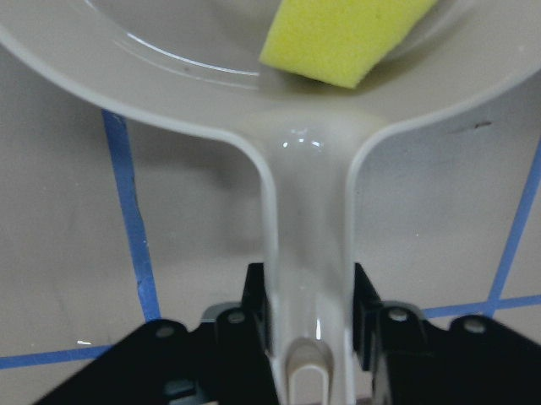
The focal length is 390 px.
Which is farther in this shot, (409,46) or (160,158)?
(160,158)

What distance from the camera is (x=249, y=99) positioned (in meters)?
0.166

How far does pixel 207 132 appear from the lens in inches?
5.08

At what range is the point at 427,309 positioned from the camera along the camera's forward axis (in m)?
0.261

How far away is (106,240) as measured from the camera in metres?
0.210

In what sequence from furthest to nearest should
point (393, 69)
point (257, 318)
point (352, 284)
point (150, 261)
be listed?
point (150, 261), point (393, 69), point (352, 284), point (257, 318)

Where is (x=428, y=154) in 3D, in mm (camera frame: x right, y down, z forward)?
(87, -26, 220)

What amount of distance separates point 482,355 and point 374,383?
0.090ft

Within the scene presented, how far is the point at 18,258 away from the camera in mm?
206

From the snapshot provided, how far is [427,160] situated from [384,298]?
0.093m

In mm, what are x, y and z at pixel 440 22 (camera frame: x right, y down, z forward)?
(72, -78, 168)

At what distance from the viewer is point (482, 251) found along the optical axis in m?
0.251

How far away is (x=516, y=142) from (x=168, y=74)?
0.196 meters

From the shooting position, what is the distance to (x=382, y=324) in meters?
0.102

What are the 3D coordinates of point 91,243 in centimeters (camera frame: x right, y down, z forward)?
(-9.7, 2.2, 20.9)

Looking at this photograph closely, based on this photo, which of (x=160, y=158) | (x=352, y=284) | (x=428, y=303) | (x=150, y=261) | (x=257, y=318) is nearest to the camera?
(x=257, y=318)

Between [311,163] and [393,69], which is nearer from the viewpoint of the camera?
[311,163]

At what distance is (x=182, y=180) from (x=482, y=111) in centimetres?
16.7

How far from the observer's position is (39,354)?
0.760ft

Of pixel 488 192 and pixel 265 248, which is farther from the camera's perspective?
pixel 488 192

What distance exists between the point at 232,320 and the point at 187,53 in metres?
0.124

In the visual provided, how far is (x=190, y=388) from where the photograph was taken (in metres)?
0.089

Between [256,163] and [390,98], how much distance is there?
6.3cm
